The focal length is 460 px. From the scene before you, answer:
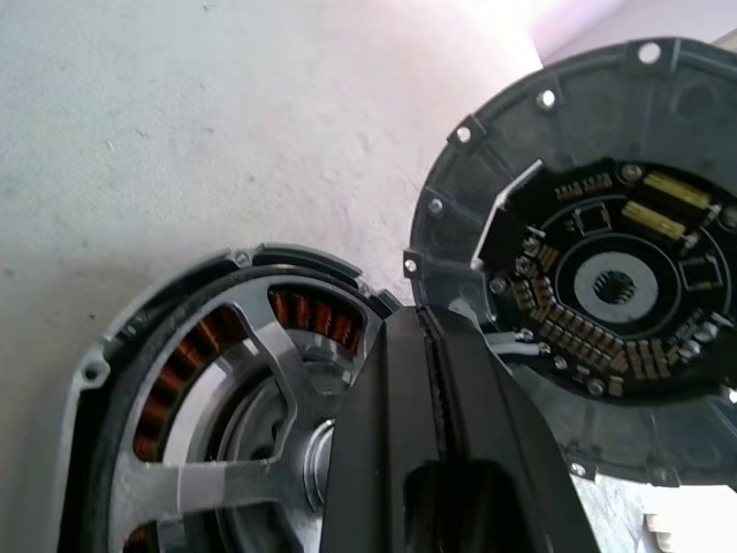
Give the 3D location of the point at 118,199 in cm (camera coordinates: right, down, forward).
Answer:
(-7.0, -2.2, 12.3)

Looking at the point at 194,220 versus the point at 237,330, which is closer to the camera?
the point at 237,330

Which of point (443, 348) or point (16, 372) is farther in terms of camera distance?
point (16, 372)

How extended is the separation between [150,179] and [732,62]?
0.459 ft

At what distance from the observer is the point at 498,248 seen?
10.5 centimetres

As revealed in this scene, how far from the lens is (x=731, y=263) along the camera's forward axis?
82mm

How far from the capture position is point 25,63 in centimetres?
12.0

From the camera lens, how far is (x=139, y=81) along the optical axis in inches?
5.63

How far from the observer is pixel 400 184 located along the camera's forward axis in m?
0.24

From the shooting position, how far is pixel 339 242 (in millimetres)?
190

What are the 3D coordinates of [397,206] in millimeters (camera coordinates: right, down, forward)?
(13, -36, 230)

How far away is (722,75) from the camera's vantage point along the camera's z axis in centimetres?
7.6

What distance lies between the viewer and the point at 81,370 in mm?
85

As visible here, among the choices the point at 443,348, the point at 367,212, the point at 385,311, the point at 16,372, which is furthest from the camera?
the point at 367,212

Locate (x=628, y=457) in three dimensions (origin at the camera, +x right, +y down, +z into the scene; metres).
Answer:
(0.056, 0.039, 0.096)

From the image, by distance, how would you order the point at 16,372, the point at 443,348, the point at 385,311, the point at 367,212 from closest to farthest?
the point at 443,348, the point at 16,372, the point at 385,311, the point at 367,212

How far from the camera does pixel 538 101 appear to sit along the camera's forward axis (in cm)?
9.2

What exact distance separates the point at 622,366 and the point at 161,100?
154 millimetres

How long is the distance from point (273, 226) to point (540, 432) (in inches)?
4.93

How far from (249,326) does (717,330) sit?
0.322 ft

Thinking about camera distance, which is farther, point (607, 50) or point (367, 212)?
point (367, 212)

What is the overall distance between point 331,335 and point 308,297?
0.042 ft

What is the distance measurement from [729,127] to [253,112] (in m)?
0.15
